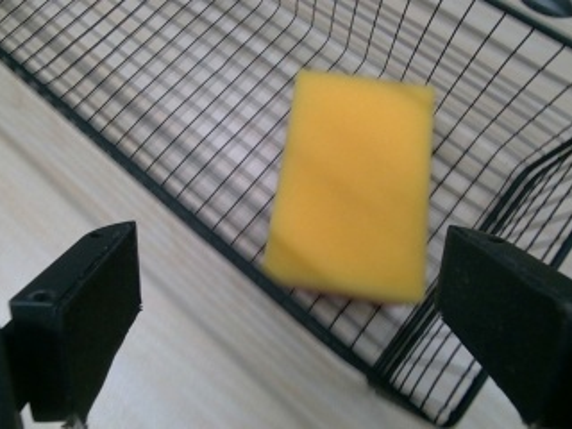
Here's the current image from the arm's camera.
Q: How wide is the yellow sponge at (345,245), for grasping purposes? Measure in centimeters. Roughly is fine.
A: 7 centimeters.
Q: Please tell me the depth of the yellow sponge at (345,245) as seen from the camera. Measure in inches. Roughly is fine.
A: 7 inches.
